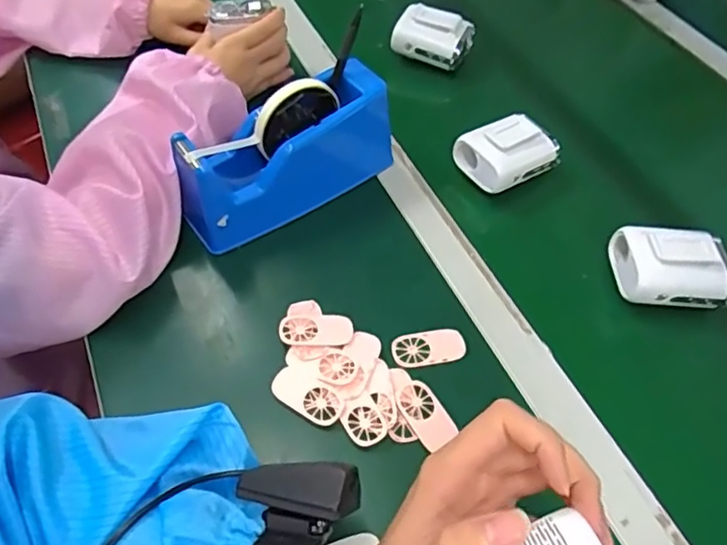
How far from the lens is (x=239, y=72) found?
2.054 feet

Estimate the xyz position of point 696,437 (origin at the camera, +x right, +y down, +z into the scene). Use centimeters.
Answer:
(29.3, 14.5, 53.7)

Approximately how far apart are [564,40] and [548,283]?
0.630m

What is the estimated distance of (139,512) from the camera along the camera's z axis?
0.343 meters

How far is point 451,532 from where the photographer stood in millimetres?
246

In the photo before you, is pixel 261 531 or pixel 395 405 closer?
pixel 261 531

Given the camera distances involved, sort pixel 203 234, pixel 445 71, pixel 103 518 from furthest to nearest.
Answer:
pixel 445 71 > pixel 203 234 > pixel 103 518

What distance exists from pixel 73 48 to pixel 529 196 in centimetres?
55.4

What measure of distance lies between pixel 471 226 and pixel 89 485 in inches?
16.72

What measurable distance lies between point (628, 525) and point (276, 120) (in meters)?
0.407

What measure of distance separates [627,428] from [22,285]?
0.528 metres

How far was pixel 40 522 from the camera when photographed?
1.093ft

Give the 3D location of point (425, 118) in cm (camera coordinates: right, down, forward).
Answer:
(7.7, -19.2, 74.7)

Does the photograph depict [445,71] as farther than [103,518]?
Yes

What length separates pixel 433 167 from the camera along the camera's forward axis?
0.732 m

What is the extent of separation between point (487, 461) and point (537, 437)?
0.093ft

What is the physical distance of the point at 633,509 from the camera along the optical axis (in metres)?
0.415

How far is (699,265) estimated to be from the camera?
49.1cm

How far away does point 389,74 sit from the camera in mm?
752

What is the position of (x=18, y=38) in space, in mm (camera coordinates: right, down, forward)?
(-411, -279, 700)

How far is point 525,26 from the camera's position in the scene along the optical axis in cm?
110.6

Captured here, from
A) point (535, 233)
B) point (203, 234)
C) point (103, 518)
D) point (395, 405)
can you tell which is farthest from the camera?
point (535, 233)

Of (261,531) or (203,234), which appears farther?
(203,234)
